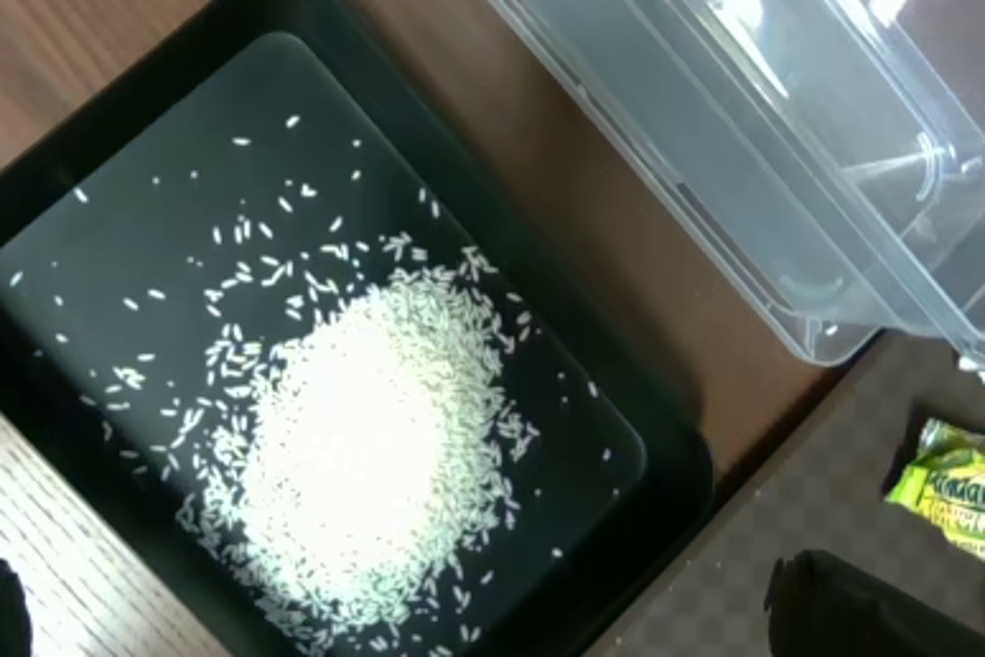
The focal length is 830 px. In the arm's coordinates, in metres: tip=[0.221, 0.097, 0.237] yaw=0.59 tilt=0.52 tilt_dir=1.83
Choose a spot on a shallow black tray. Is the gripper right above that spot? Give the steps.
Shallow black tray: pixel (90, 220)
Going straight down, the gripper lands at: (279, 409)
Offset right in the image ≈ -0.075 m
Offset up in the image ≈ 0.074 m
Image right, in the arm's axes = (cos(yaw), sin(yaw)) = (cos(0.59), sin(0.59)) = (0.831, 0.556)
Image up, in the arm's axes = (-sin(yaw), cos(yaw)) = (-0.556, 0.831)
Move = offset right · image right + offset up · image up = -0.075 · (0.831, 0.556) + 0.074 · (-0.556, 0.831) = (-0.103, 0.020) m
Target = tip + move = (0.221, 0.097) + (-0.103, 0.020) = (0.118, 0.117) m
Distance to move = √((-0.103)² + 0.020²) = 0.105 m
Lined up (within 0.02 m)? 0.105 ≥ 0.02, so no
